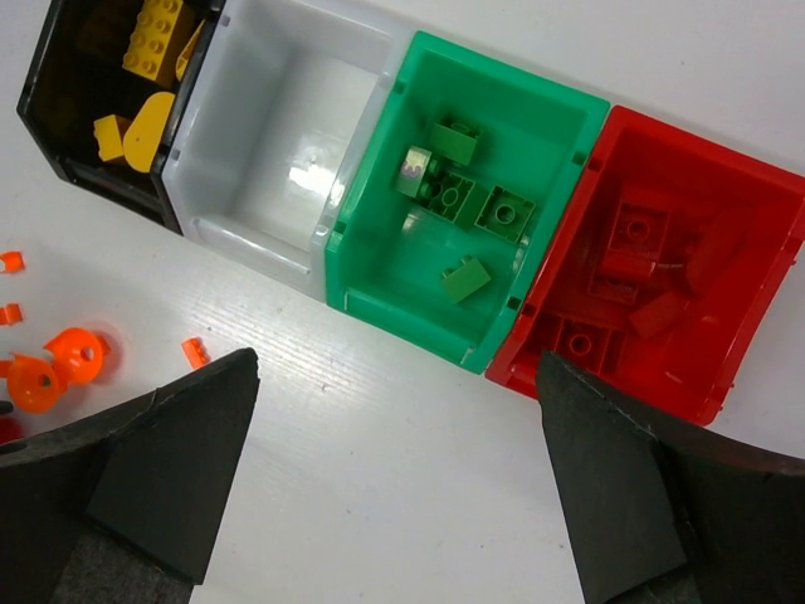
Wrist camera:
<question>Is moving left what the red container located at (681, 235) must do to come in line with the stationary gripper? Return JSON.</question>
<answer>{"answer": true}</answer>
<question>Someone wants to drag the green container located at (395, 244) to the red container located at (681, 235). Do they drag it right or left in the picture? Return JSON.</question>
<answer>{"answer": "right"}</answer>
